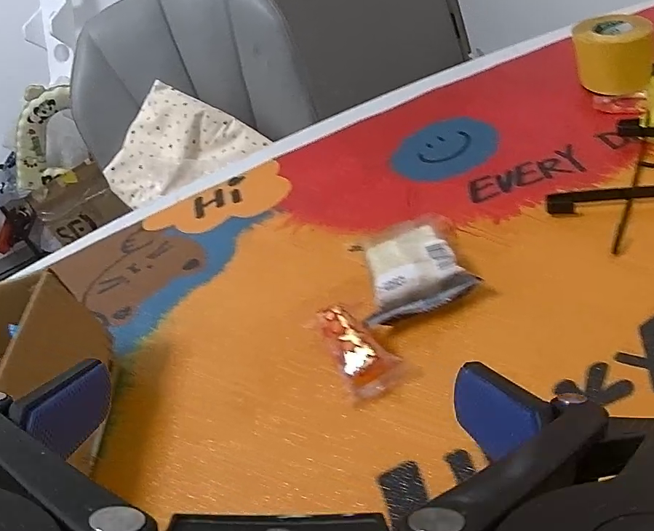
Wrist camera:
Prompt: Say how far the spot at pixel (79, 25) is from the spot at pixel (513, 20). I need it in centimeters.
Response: Just about 145.0 centimeters.

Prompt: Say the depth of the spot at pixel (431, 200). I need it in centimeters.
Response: Looks like 40.5 centimeters.

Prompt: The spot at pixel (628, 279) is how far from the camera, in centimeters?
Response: 28.7 centimeters, roughly.

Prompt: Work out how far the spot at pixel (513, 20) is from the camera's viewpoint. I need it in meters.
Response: Close to 1.464 meters.

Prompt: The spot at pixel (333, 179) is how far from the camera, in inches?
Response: Estimated at 18.8 inches.

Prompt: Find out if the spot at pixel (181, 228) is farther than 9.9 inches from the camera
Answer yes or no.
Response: yes

